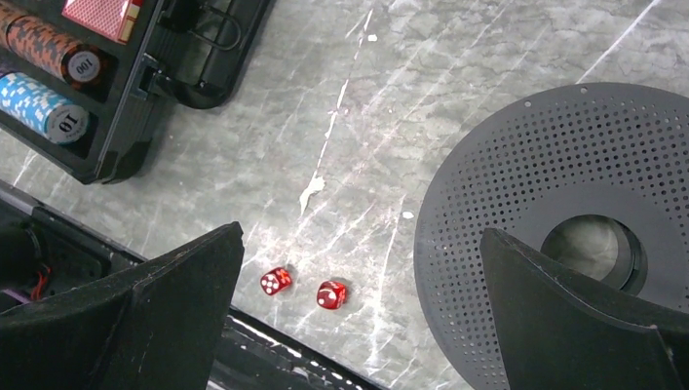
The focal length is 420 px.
How much farther point [484, 111] is than point [459, 303] from the camera: 5 cm.
How much farther point [18, 251] is than point [421, 331] from the camera: 11 cm.
Seen from the camera, point [123, 348] lies at a depth of 9 cm.
Looking through the camera, point [477, 69] is about 30 cm away.
The depth at point [384, 308] is 34 cm.
